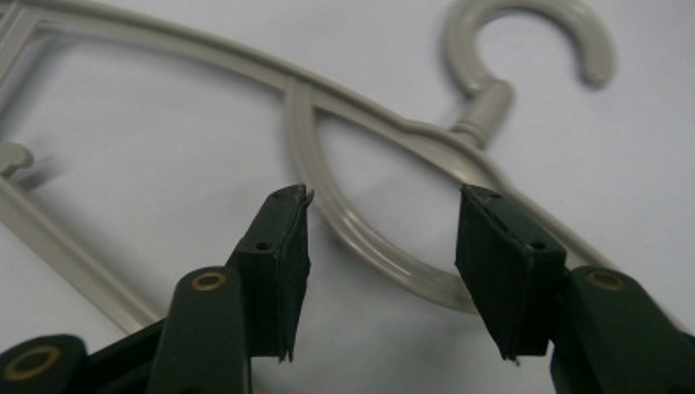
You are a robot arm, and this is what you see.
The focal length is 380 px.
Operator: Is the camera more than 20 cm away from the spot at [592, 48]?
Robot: Nope
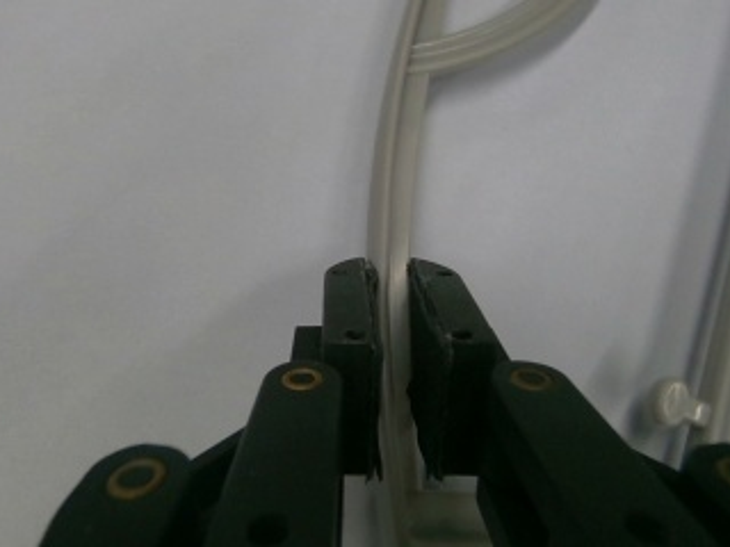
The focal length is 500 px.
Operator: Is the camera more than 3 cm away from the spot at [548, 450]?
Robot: Yep
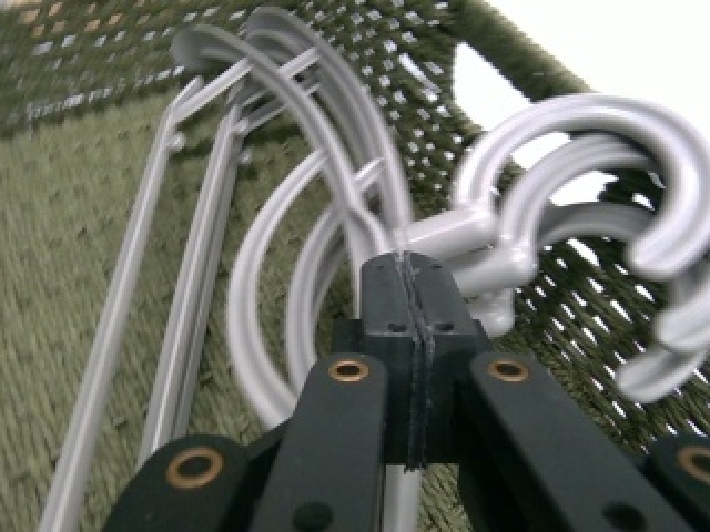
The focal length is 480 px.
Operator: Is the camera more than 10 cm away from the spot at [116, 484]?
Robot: Yep
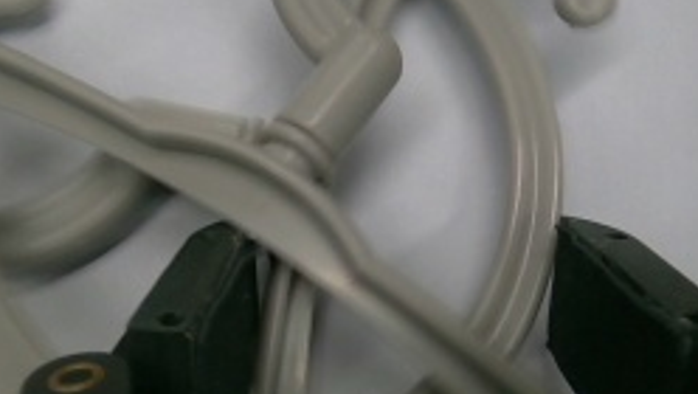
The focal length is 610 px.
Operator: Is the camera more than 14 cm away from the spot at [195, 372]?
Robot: Nope
